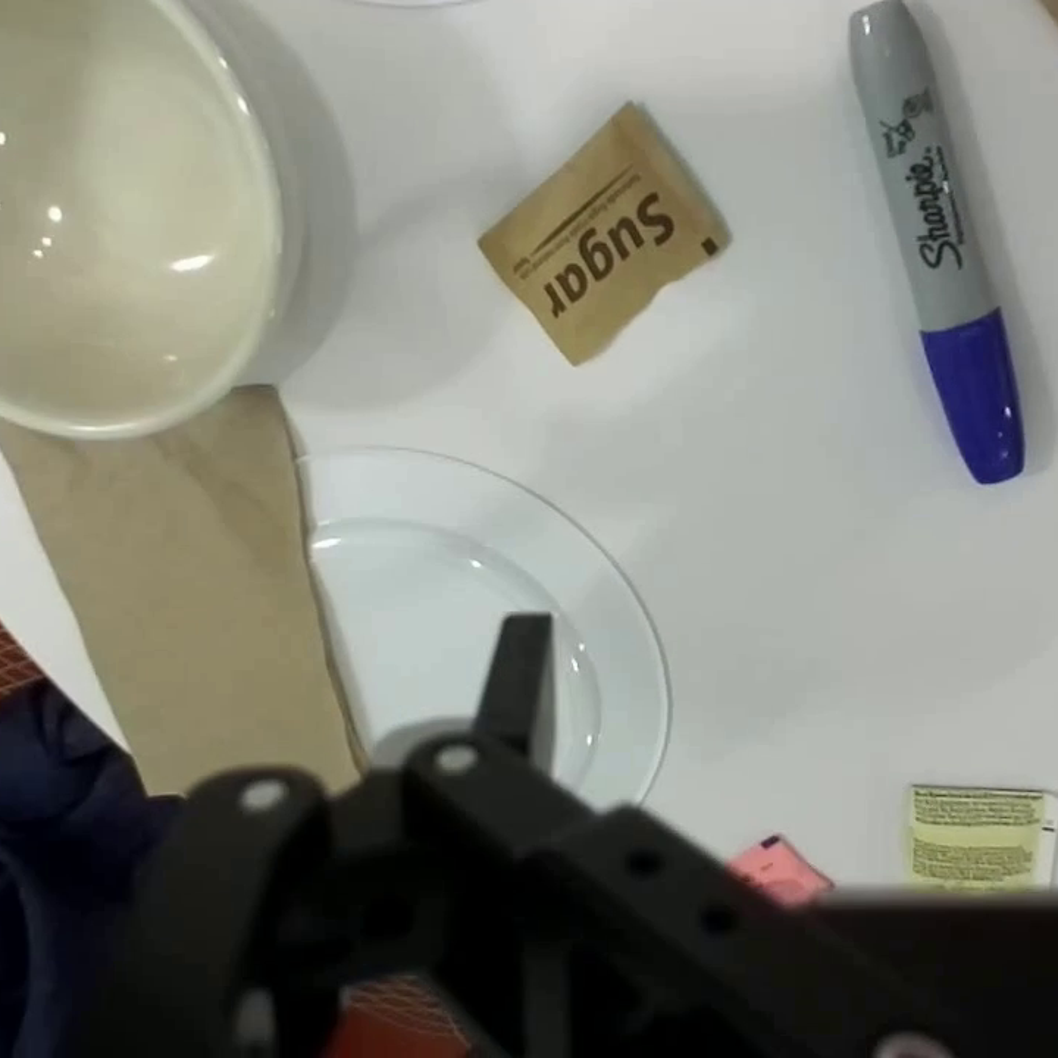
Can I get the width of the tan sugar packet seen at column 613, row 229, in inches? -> about 2.4 in
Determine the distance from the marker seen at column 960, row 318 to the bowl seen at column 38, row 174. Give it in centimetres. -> about 26.9 cm
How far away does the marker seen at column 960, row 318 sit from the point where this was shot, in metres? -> about 0.299 m
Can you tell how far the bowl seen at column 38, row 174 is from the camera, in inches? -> about 12.4 in
